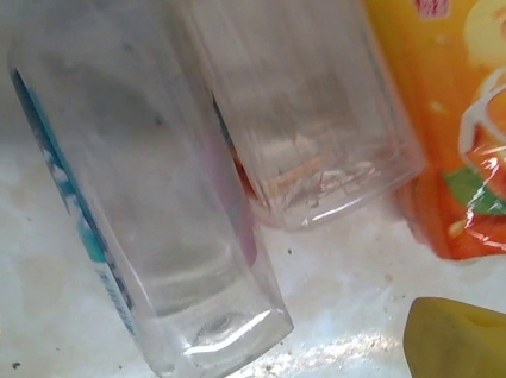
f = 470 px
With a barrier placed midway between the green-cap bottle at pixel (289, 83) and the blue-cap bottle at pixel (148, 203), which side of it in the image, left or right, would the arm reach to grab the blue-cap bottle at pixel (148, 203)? Left.
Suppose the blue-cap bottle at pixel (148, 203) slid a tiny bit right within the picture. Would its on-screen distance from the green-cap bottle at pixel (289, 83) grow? No.
